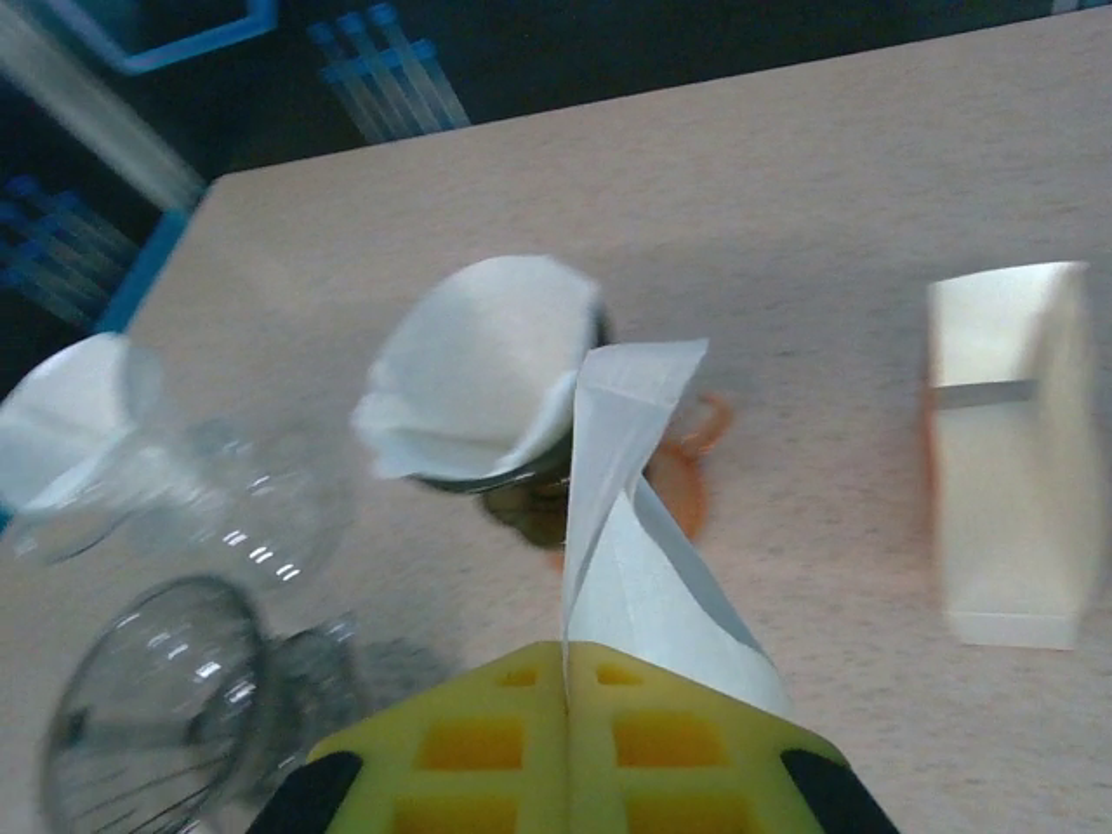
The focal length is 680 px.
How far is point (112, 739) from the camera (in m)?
0.28
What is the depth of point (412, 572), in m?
0.45
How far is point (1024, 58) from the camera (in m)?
0.47
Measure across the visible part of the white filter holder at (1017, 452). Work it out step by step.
Physical size ≈ 17.1 cm
Opposite edges: (1004, 267), (1027, 647)
Size in pixels = √((1027 − 1004)² + (647 − 267)²) = 381 px
